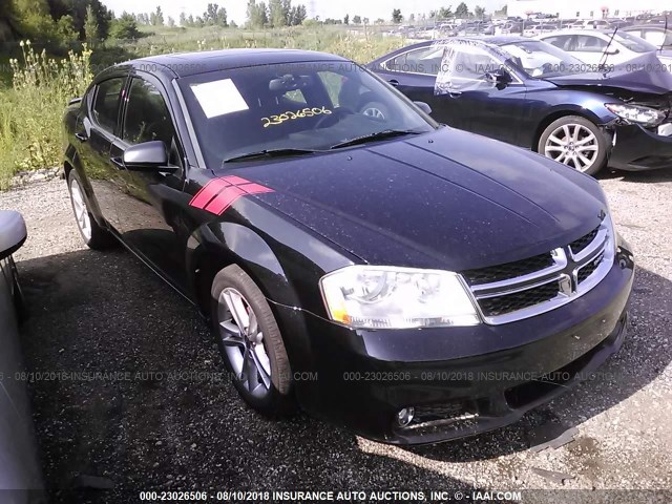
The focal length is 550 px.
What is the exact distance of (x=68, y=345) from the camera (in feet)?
11.1

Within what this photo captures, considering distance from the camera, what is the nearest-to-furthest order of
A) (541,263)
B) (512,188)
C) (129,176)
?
(541,263)
(512,188)
(129,176)

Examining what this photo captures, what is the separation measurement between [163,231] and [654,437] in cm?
267

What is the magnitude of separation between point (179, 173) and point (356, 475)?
5.69 feet

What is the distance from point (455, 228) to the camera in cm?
218

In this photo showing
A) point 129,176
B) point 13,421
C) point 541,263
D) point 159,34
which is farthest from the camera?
point 159,34

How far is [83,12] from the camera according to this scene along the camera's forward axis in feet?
135

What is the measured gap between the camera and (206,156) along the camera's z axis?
2.83m

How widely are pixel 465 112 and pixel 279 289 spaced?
16.8ft

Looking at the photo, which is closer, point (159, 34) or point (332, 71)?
point (332, 71)

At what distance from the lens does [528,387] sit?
2.19 m

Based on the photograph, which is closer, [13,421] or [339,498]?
[13,421]

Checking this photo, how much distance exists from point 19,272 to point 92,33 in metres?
41.9

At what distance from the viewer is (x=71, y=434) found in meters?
2.61

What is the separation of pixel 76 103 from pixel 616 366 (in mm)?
4869

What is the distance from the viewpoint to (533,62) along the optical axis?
6680 mm

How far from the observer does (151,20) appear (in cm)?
7675

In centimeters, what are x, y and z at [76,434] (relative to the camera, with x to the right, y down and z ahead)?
(-124, 87, 261)

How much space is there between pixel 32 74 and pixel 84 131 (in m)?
4.49

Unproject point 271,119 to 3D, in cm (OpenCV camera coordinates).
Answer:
(-36, -74, 306)

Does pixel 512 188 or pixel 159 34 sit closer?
pixel 512 188

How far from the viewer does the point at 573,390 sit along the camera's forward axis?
268 centimetres

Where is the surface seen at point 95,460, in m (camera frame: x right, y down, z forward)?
(-1.07, 0.93, 2.44)
